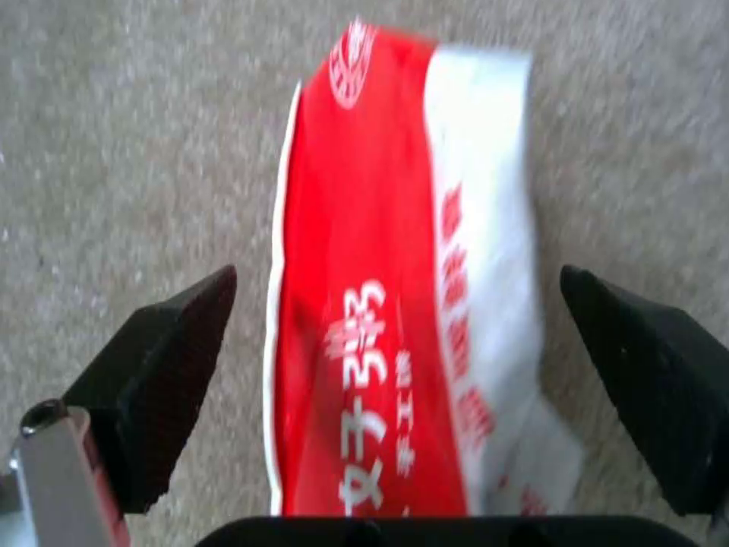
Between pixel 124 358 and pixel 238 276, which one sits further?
pixel 238 276

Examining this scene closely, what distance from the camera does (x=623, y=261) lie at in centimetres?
14.3

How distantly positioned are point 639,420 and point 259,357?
127 mm

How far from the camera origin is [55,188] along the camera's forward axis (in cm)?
18.3

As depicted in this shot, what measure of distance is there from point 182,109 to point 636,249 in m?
0.21

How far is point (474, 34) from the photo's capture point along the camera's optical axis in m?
0.18

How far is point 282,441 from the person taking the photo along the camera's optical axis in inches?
5.55

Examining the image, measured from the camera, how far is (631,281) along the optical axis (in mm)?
141

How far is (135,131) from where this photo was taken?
7.30 inches

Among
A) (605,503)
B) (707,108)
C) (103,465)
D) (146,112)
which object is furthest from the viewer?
(146,112)

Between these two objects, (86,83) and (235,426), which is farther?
(86,83)

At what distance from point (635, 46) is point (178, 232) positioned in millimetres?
218

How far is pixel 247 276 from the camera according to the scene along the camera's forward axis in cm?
16.0

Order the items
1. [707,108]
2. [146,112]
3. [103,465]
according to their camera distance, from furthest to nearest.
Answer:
[146,112] > [707,108] > [103,465]

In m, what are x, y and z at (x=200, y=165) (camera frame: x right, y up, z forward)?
(-0.079, 0.039, 0.176)

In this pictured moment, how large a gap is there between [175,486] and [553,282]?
16.1 cm

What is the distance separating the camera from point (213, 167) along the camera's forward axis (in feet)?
0.57

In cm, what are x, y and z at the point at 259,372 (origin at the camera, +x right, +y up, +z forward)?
(-4.3, -3.1, 15.1)

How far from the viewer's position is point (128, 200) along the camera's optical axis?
6.94 inches

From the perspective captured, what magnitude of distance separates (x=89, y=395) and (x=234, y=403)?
0.271 ft

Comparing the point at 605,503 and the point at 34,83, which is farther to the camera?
the point at 34,83

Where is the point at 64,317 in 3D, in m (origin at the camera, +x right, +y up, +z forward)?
(-0.137, -0.015, 0.166)
